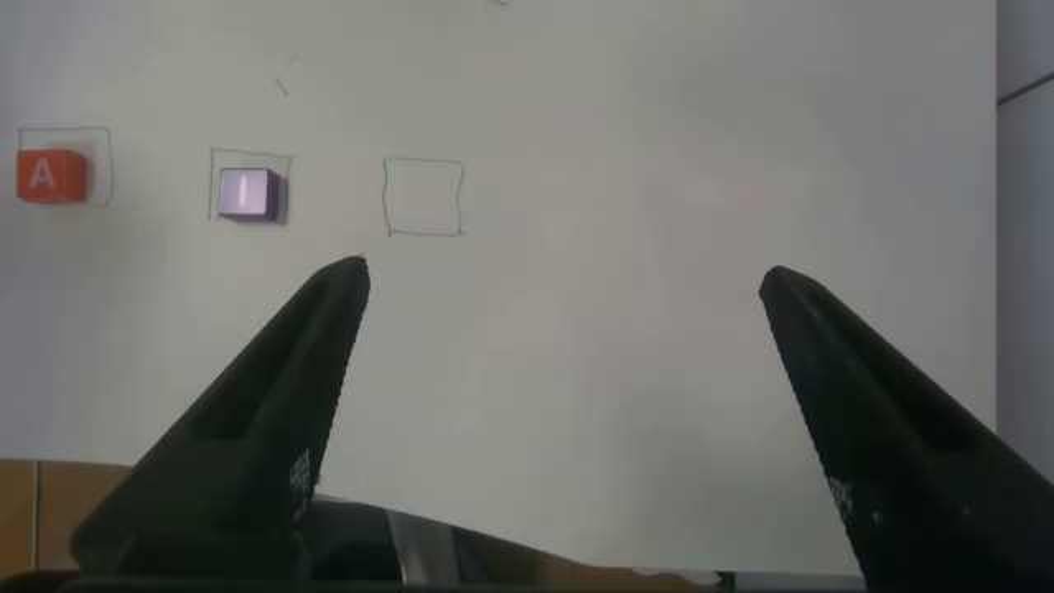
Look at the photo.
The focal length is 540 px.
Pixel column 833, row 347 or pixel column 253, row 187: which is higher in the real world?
pixel column 833, row 347
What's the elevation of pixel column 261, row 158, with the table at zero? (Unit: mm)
0 mm
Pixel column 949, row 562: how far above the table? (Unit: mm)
262 mm
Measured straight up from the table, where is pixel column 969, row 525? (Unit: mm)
265 mm
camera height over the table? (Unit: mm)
332 mm
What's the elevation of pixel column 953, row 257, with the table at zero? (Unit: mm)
0 mm
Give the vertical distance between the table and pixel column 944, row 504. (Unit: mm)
262 mm
